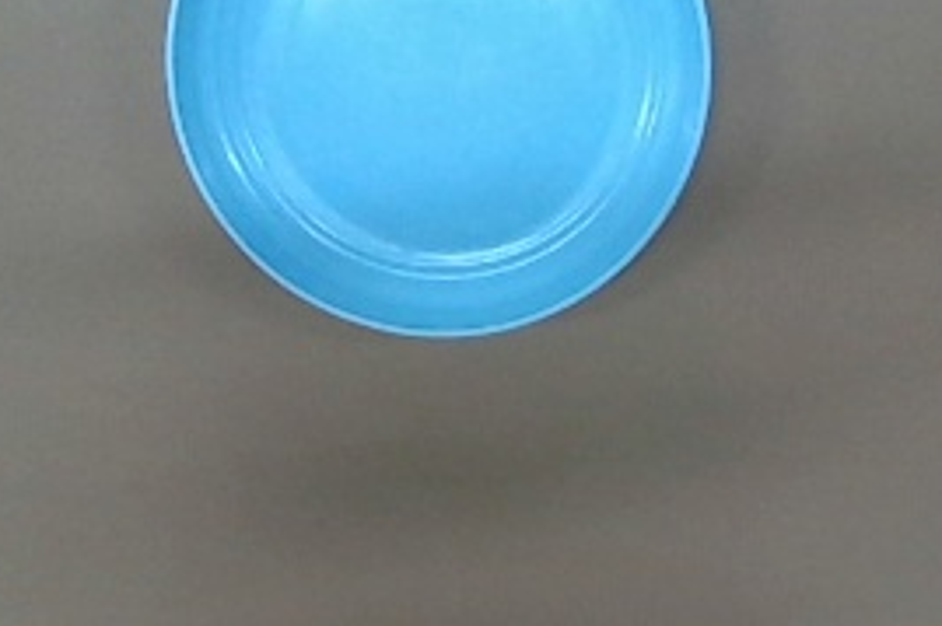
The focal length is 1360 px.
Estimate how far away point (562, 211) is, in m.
0.524
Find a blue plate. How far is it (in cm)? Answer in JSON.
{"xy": [442, 33], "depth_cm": 50.6}
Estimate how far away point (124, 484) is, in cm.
56.5
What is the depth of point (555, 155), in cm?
52.0
